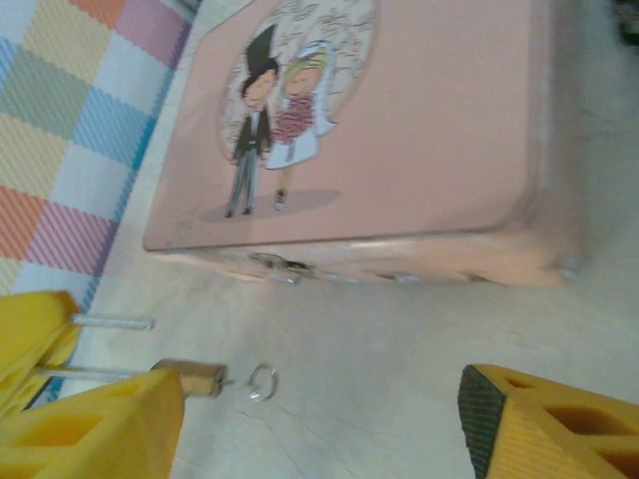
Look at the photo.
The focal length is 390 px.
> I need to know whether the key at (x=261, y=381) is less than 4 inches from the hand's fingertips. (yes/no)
No
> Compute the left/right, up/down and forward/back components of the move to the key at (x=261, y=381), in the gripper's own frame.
1.6 inches to the left, then 5.5 inches down, then 5.4 inches forward
